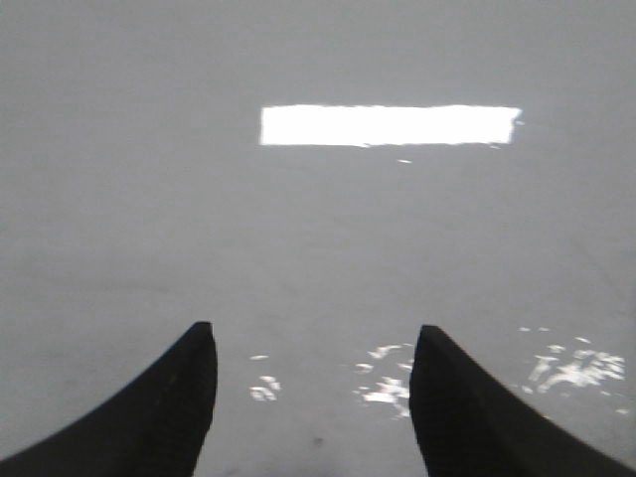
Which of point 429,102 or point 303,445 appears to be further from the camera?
point 429,102

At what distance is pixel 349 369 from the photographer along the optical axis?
0.573 feet

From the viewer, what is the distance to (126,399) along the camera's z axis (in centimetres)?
7.9

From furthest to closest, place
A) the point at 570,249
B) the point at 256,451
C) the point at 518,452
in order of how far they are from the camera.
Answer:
the point at 570,249 > the point at 256,451 > the point at 518,452

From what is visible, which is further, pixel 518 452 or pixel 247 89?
pixel 247 89

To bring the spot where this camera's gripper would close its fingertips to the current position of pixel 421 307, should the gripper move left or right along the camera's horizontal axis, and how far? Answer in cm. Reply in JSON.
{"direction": "right", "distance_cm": 3.9}

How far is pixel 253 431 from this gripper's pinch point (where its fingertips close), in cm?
6.5

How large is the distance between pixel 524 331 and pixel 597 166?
0.268 ft

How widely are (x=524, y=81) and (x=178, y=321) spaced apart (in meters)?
0.174

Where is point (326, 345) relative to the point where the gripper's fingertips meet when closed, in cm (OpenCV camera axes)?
(0.3, 1.2, 5.8)

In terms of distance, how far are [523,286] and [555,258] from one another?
19 millimetres

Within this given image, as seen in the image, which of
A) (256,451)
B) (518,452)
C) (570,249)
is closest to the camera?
(518,452)

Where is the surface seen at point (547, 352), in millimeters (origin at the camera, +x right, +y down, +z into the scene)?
(88, 51, 190)

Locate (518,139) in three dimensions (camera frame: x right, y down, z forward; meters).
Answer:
(0.085, -0.034, 0.209)

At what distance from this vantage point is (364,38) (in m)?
0.205

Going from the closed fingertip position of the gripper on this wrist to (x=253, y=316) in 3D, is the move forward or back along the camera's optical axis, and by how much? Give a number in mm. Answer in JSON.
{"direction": "forward", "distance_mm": 56}

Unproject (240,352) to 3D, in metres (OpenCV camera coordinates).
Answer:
(-0.027, 0.046, 0.169)

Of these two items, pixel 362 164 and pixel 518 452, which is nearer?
pixel 518 452

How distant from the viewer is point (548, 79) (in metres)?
0.219

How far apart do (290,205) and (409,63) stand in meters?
0.081

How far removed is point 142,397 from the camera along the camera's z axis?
0.079 meters

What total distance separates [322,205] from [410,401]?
0.088 metres

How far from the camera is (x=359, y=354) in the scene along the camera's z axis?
17.6cm

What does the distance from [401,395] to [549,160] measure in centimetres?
11.6

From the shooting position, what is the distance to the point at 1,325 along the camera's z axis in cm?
15.8

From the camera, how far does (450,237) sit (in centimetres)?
19.3

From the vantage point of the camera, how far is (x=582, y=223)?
206 mm
